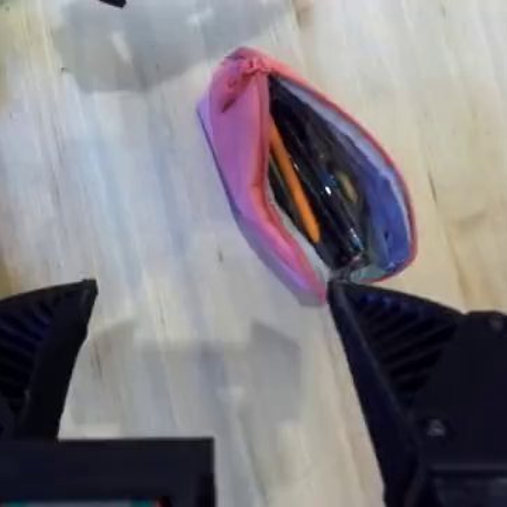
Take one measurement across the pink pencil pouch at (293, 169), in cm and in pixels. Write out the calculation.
Physical size ≈ 22.1 cm
Edge pixels: (214, 77), (386, 276)
Size in the image = √((386 - 214)² + (276 - 77)²) = 263 px
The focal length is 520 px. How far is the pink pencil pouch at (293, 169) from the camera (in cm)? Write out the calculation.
Depth = focal length × physical size / size in the image = 520 × 22.1 / 263 = 43.7 cm
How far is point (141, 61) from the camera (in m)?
0.470
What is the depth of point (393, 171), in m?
0.383
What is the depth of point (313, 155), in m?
0.436
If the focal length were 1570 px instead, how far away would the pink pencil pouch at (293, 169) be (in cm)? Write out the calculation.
Depth = focal length × physical size / size in the image = 1570 × 22.1 / 263 = 131.9 cm
